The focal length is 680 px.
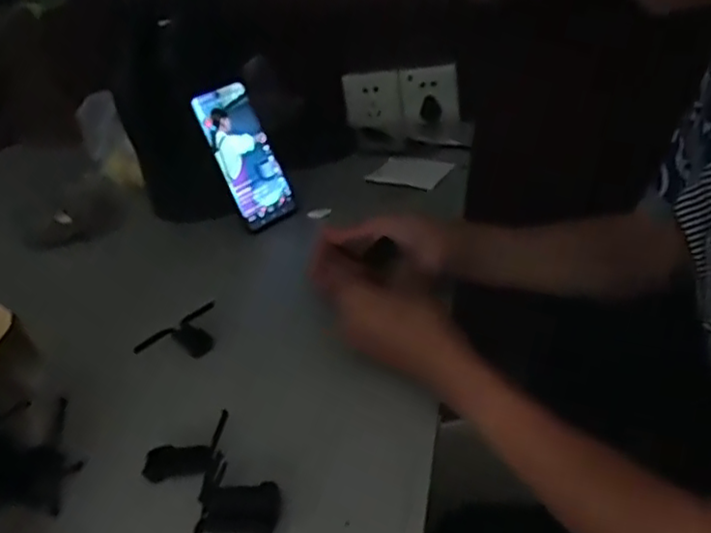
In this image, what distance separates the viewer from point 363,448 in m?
0.491

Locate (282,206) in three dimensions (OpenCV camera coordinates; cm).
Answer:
(-8.6, -7.1, 80.9)

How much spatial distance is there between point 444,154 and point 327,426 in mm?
513

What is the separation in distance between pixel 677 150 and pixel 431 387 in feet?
1.036

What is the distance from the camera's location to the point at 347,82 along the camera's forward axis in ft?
3.524

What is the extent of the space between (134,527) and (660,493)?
0.316 m

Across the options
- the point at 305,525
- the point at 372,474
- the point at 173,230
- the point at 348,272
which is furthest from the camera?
the point at 173,230

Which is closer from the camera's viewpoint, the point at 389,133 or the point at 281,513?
the point at 281,513

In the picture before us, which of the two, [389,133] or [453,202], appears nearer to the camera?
[453,202]

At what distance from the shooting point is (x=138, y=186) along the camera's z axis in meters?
0.914

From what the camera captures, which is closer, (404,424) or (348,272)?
(404,424)

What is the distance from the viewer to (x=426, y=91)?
3.495 feet

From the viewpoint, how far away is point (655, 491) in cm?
37.8

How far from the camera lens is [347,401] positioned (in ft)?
1.710

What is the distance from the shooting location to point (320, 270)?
1.918 ft

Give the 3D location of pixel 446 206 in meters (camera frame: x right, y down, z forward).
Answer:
(0.113, -0.075, 0.847)

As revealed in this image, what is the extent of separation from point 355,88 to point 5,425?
0.757 metres

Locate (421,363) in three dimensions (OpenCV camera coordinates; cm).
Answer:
(4.6, 6.8, 47.8)

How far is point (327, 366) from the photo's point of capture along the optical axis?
56.0 centimetres

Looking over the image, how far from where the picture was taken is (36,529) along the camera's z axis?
1.449 feet

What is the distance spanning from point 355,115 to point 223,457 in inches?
29.66

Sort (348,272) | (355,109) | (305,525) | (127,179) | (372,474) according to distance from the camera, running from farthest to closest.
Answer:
(355,109) → (127,179) → (348,272) → (372,474) → (305,525)

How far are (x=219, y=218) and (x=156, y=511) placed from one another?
411 mm
